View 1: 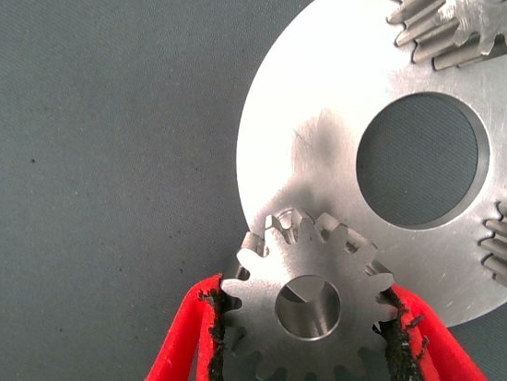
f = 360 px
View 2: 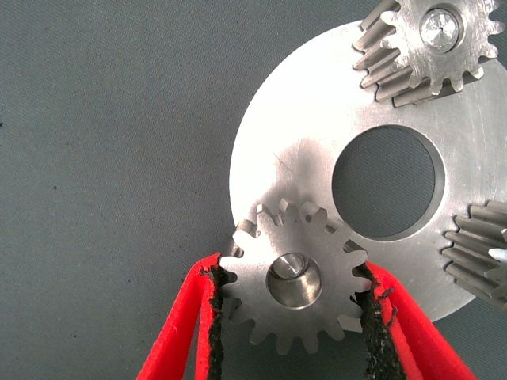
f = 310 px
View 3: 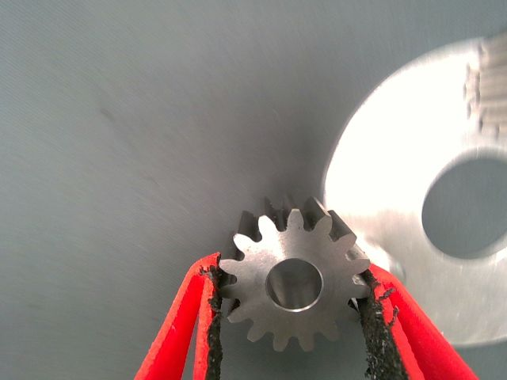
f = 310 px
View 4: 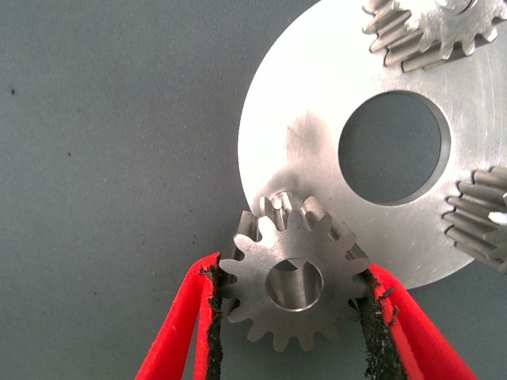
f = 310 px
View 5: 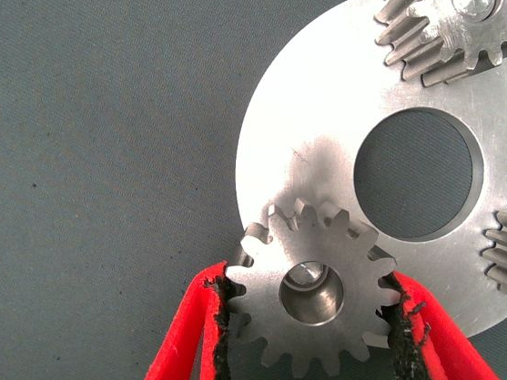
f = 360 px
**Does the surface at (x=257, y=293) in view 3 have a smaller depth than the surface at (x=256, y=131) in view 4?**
yes

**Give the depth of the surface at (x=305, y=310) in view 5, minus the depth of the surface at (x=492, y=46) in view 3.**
-4.6 cm

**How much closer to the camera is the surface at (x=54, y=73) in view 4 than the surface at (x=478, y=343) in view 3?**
2.1 cm

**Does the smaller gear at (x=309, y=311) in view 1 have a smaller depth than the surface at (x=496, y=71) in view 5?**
yes

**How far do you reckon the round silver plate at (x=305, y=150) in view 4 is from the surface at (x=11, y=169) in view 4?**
~13.4 cm

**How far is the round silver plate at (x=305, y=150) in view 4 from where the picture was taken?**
~13.6 cm

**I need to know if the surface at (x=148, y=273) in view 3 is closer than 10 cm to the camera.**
no

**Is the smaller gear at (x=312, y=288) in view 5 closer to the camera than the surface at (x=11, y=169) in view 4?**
yes

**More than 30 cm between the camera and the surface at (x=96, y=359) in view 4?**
no

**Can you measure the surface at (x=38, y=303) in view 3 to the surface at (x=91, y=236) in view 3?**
~4.5 cm

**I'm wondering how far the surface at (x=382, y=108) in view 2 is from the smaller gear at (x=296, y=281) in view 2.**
~8.5 cm

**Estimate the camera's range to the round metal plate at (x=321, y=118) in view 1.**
~13.0 cm

